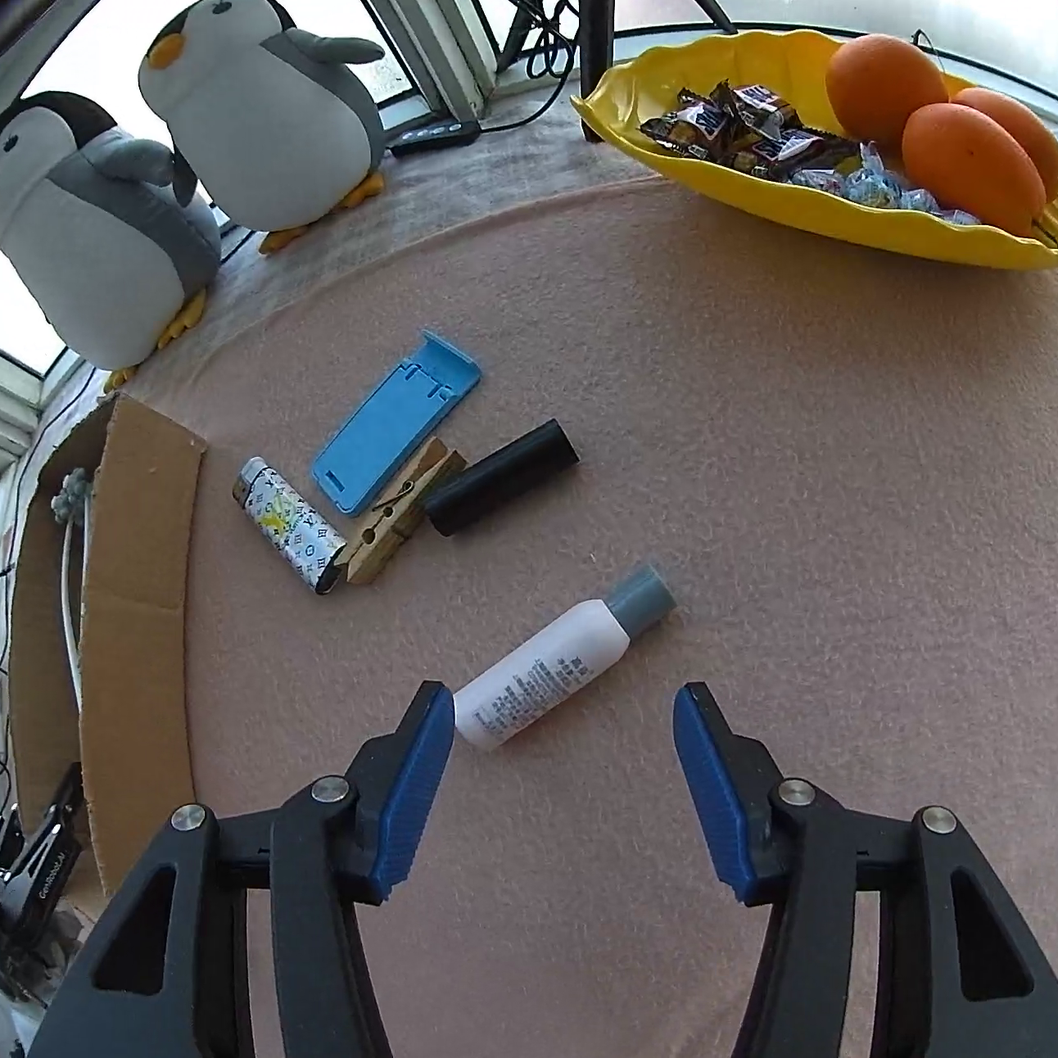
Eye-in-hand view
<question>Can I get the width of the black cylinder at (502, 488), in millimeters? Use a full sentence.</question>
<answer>To grasp the black cylinder at (502, 488), the gripper must open about 17 mm.</answer>
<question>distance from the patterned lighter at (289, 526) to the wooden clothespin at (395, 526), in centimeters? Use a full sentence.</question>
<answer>Between the patterned lighter at (289, 526) and the wooden clothespin at (395, 526), the distance is 5.3 cm.</answer>
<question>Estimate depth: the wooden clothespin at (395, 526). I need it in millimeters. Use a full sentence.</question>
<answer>Measured from the camera, the wooden clothespin at (395, 526) is 168 mm away.</answer>
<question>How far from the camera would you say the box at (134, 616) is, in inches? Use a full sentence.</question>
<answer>The box at (134, 616) has a depth from the camera of 6.5 in.</answer>
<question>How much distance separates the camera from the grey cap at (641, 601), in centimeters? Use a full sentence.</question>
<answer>The camera sees the grey cap at (641, 601) at a depth of 13.6 cm.</answer>
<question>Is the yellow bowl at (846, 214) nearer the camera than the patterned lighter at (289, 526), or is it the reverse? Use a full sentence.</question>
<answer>Of the yellow bowl at (846, 214) and the patterned lighter at (289, 526), the one in front from the camera's view is the yellow bowl.</answer>
